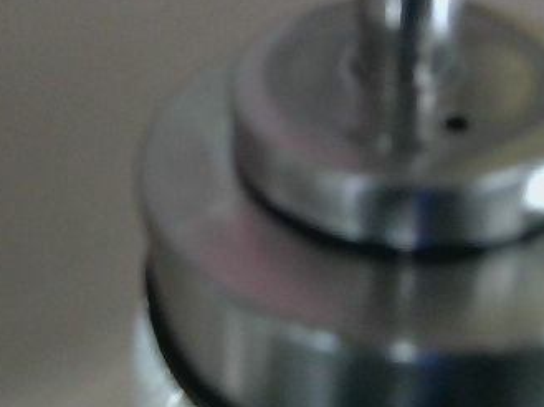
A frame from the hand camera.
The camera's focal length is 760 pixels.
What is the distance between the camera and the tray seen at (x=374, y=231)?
I can't tell, because I don't see any tray.
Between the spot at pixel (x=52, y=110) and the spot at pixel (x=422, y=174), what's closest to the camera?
the spot at pixel (x=422, y=174)
